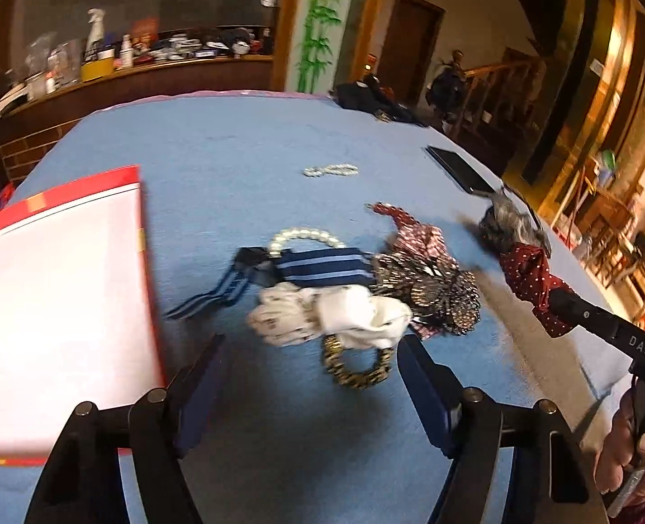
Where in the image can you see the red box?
(46, 288)

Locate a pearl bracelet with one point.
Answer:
(306, 236)

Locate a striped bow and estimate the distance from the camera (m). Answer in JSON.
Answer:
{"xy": [318, 268], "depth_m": 0.156}

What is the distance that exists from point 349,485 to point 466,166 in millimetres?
534

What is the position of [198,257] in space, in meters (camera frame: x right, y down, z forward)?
(-0.100, -0.004, 0.210)

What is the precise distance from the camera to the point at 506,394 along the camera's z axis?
16.7 cm

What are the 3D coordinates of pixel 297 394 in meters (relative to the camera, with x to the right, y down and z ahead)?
(-0.014, 0.079, 0.152)

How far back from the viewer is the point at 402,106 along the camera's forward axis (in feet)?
2.006

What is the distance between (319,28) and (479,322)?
1.009 meters

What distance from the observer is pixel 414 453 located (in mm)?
133

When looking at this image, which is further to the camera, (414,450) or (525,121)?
(525,121)

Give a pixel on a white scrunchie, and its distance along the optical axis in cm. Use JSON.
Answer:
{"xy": [331, 316], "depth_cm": 14.4}

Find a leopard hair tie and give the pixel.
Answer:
(356,370)

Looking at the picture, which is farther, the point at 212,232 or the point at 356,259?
the point at 212,232

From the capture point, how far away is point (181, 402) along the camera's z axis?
6.4 cm

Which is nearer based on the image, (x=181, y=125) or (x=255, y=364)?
(x=255, y=364)

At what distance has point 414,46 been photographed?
3461 mm

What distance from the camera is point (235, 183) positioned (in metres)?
0.291

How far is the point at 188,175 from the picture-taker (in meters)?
0.288

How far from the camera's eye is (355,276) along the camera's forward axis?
6.16 inches

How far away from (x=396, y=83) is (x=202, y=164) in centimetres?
490.0

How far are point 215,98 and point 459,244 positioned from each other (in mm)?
580
